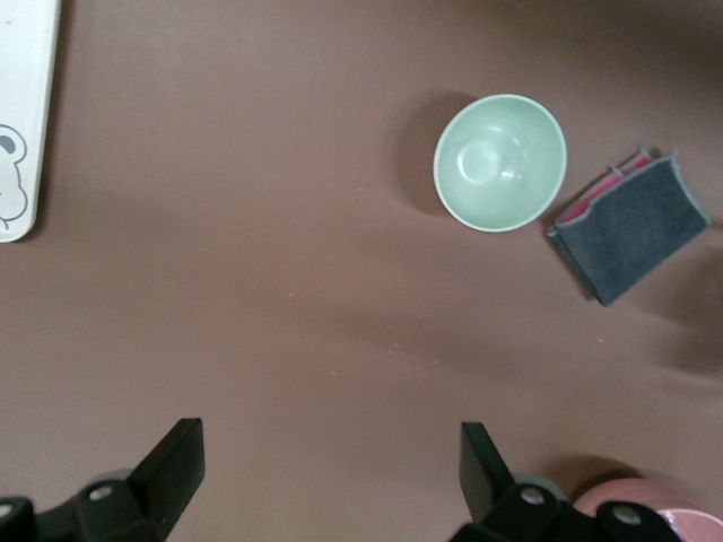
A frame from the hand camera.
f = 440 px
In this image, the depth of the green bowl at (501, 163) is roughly 43.0 cm.
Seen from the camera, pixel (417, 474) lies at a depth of 55.5 cm.
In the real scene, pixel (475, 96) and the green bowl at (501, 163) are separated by 6.9 cm, point to point.
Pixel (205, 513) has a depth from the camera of 55.4 cm.
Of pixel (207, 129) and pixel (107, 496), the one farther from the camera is pixel (207, 129).
